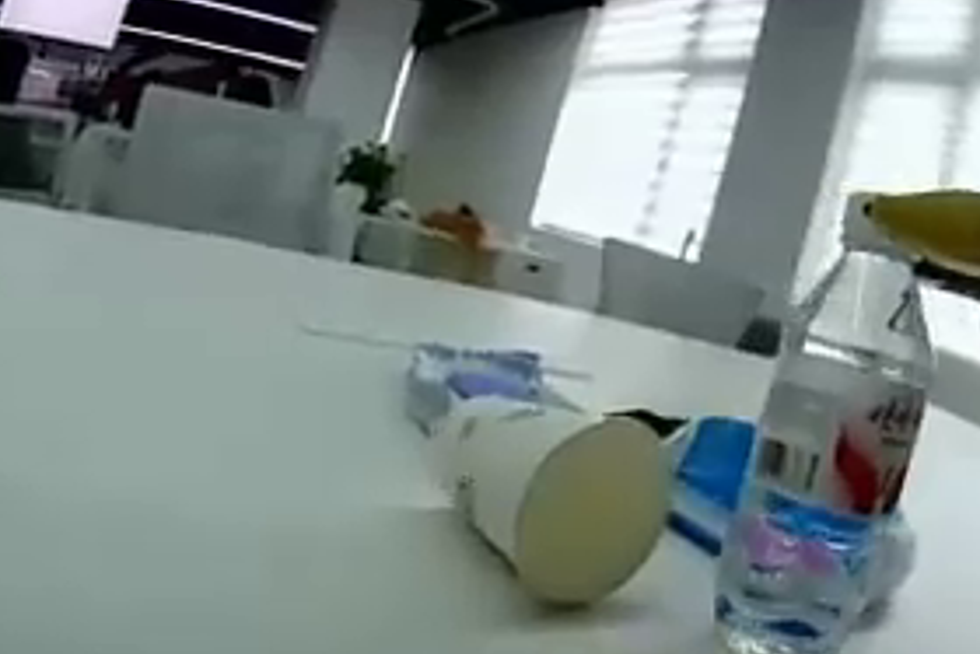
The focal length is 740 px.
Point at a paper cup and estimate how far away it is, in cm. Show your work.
Location: (565, 491)
Opposite edges: (456, 501), (666, 501)
Apparent size = 666 - 456 = 210 px
Physical size ~ 8.0 cm
Depth = focal length * physical size / apparent size = 740 * 8.0 / 210 = 28.2 cm
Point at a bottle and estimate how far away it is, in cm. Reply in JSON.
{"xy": [845, 403], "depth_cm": 23.0}
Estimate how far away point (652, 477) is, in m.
0.28
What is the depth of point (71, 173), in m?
1.88
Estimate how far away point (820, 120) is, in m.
2.95
